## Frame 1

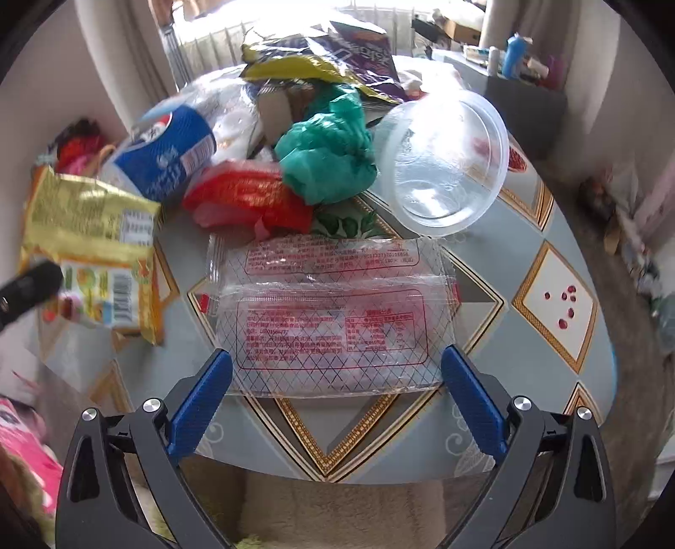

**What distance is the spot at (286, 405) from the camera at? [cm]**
11.1 cm

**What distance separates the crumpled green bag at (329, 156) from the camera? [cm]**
12.5 cm

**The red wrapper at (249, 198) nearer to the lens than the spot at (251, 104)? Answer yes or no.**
yes

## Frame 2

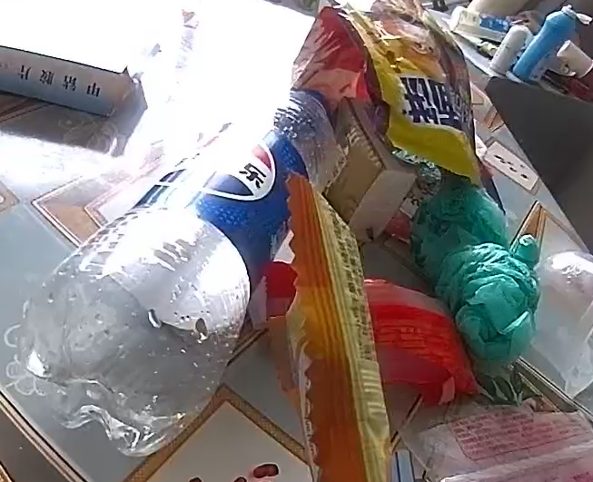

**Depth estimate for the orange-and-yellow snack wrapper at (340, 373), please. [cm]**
9.8 cm

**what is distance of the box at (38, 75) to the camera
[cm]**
32.0 cm

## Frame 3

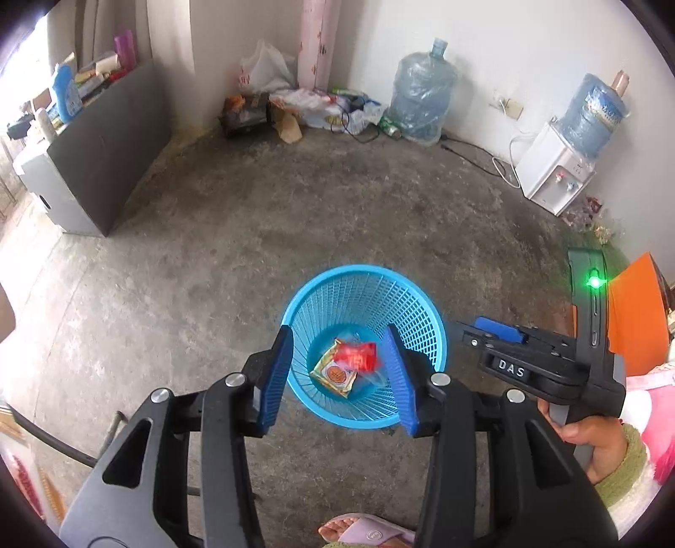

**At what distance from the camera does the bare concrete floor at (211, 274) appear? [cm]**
60.1 cm

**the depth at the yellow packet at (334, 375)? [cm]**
50.0 cm

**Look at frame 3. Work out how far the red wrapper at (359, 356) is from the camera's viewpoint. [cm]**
50.2 cm

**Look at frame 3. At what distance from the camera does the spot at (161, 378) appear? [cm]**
45.5 cm

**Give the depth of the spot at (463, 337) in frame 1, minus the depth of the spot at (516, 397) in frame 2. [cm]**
-15.6 cm

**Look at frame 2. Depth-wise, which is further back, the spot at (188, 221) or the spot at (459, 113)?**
the spot at (459, 113)

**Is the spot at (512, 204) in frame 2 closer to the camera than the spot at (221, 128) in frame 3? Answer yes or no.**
yes

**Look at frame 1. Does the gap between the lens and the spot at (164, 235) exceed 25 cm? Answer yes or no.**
no

